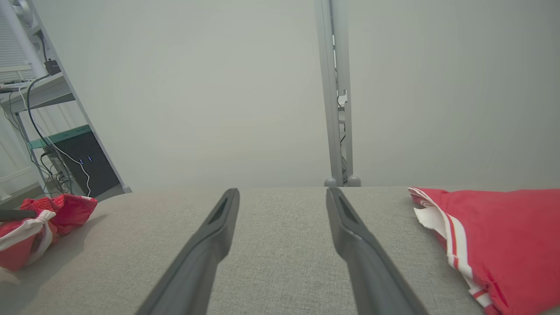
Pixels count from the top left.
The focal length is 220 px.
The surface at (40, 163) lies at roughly 1.272m from the camera.
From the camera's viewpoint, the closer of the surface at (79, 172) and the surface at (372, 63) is the surface at (372, 63).
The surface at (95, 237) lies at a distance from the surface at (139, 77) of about 0.572m.
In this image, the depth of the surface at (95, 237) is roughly 0.377m.
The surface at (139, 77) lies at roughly 0.713m from the camera.
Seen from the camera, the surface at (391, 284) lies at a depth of 0.060m.
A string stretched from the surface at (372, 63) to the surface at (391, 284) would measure 0.590m.
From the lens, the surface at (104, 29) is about 0.664m away.
